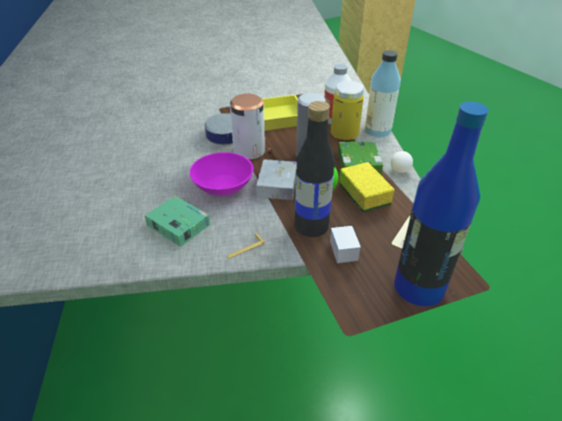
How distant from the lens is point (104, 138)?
3.342 ft

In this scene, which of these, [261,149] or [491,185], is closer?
[261,149]

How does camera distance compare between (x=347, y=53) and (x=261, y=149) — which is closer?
(x=261, y=149)

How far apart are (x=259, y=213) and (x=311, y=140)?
20.4cm

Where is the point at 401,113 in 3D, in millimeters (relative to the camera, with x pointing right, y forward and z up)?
(708, 2682, 569)

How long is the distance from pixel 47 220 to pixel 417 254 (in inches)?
24.78

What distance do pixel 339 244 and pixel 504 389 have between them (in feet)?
3.328

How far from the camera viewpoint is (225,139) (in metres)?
0.983

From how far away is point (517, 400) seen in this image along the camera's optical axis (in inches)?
53.65

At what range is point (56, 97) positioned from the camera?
116.4 cm

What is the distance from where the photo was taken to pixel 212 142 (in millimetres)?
996

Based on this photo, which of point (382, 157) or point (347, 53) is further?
point (347, 53)

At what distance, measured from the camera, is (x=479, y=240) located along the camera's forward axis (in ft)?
6.157

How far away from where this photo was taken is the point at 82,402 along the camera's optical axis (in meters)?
1.356

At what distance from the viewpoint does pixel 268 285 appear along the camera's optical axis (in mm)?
1695

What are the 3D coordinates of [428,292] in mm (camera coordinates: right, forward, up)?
(209, 649, -116)

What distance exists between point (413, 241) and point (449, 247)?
4.6 cm
